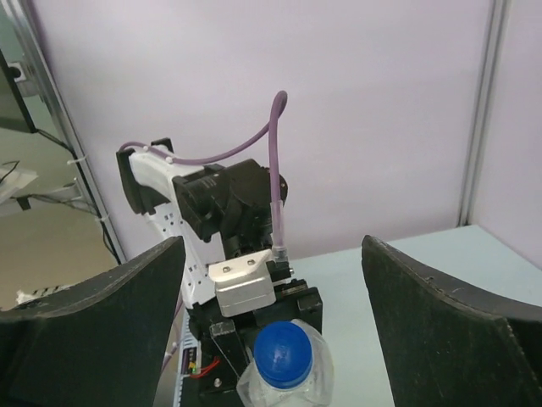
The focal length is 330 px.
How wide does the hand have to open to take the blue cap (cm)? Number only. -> 3.0
